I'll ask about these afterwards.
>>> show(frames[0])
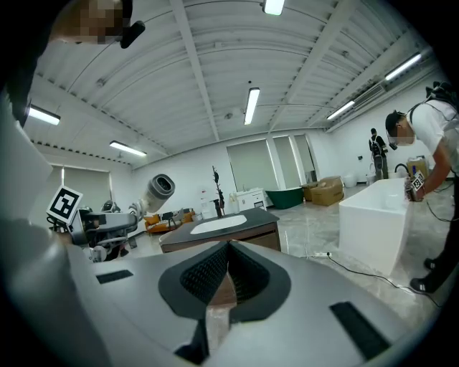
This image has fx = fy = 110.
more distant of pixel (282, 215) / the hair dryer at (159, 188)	pixel (282, 215)
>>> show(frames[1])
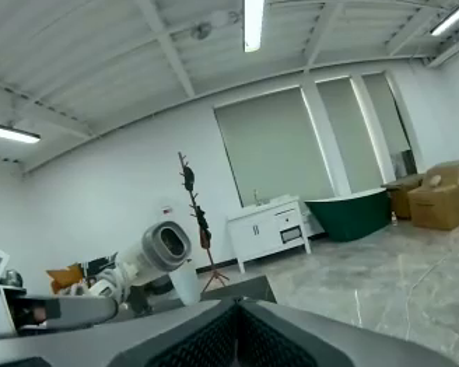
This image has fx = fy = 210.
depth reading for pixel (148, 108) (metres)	3.14
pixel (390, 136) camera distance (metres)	3.36
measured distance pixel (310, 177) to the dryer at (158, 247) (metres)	3.38
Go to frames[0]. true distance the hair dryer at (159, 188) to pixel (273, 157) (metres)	4.13
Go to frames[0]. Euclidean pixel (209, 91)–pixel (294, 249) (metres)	3.01
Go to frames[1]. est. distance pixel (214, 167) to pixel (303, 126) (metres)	1.62
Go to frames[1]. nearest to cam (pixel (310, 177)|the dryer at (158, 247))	dryer at (158, 247)
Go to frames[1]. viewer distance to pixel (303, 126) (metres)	3.36
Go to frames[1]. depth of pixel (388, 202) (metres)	2.63
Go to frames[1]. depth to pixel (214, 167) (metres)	3.27
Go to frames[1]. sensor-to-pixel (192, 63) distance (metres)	2.64
